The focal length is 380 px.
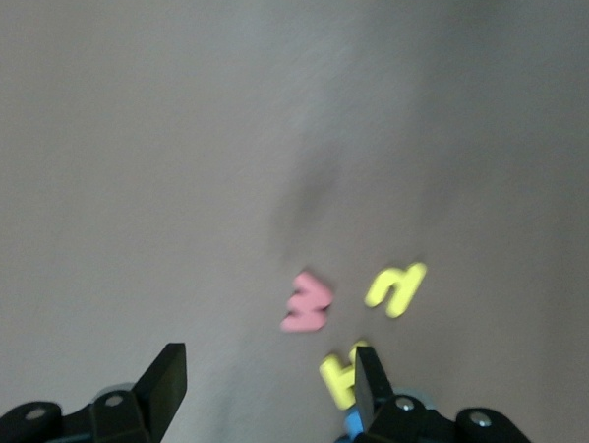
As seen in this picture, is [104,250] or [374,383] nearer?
[374,383]

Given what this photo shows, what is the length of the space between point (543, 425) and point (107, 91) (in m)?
0.344

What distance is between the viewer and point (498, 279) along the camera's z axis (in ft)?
0.744

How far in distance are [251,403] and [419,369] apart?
109mm

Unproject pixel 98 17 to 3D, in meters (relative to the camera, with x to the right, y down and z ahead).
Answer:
(-0.128, -0.134, 0.249)

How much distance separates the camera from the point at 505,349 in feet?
0.745

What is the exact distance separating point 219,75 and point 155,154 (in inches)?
2.56

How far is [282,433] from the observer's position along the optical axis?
242 millimetres

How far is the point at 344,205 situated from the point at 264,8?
0.133m

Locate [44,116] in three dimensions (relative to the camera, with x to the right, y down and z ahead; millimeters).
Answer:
(-168, -70, 254)

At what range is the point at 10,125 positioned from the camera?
257 mm

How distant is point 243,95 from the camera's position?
241 millimetres

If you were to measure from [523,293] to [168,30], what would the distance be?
0.900 ft

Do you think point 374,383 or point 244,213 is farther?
point 244,213

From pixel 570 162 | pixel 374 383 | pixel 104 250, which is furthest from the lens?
pixel 104 250

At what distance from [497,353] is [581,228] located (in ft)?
0.291

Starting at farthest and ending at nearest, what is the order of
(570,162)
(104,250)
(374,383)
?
1. (104,250)
2. (570,162)
3. (374,383)

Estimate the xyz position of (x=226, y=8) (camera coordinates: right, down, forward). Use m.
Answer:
(-0.043, -0.134, 0.241)

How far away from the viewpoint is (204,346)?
246 mm

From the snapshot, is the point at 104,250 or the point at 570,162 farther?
the point at 104,250

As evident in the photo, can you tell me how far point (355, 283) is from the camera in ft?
0.773

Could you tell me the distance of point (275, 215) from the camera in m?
0.240

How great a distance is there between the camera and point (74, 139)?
0.253m
